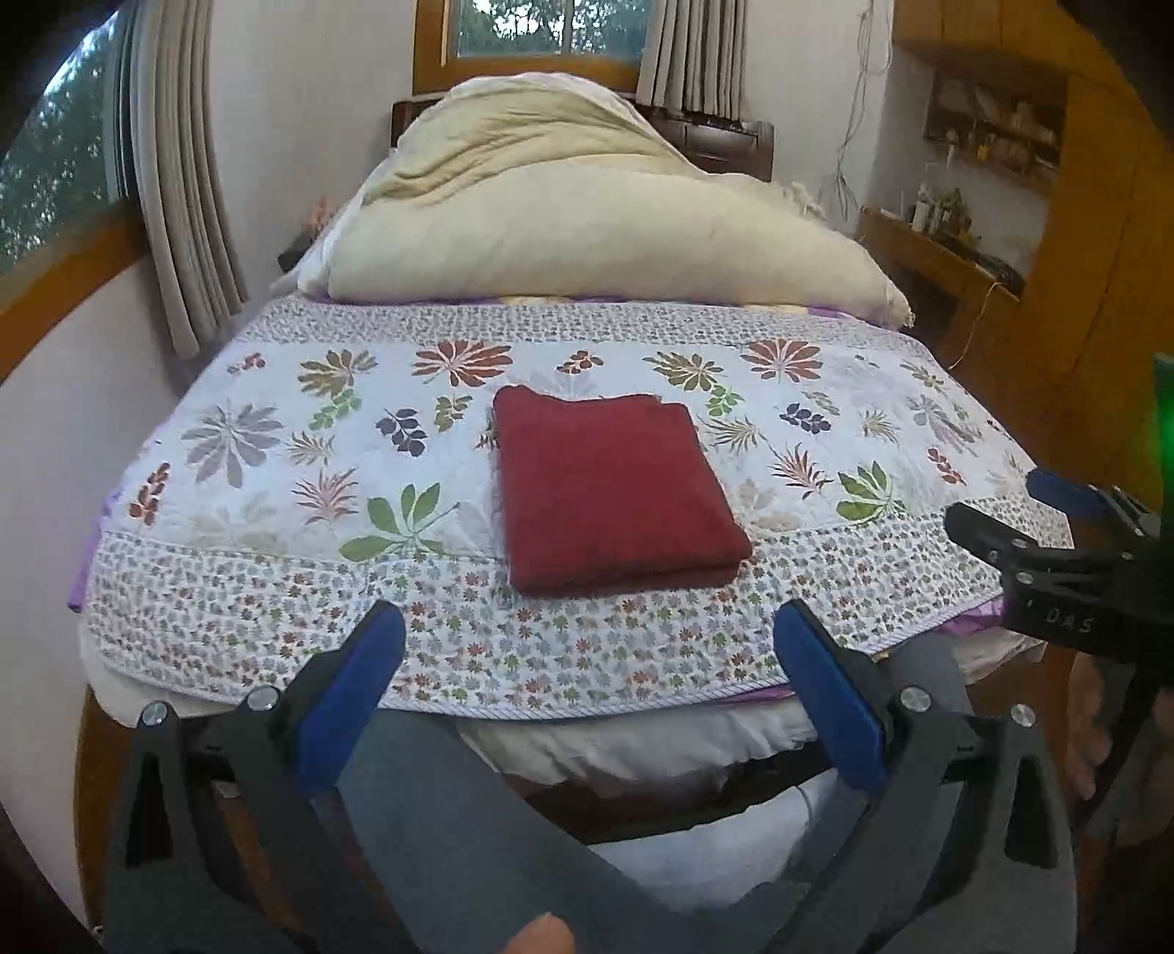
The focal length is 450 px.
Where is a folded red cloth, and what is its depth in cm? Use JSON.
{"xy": [613, 492], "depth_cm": 44.0}
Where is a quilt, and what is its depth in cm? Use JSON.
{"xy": [257, 514], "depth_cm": 39.8}
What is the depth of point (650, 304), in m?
0.919
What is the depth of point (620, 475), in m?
0.455
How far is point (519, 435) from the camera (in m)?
0.495
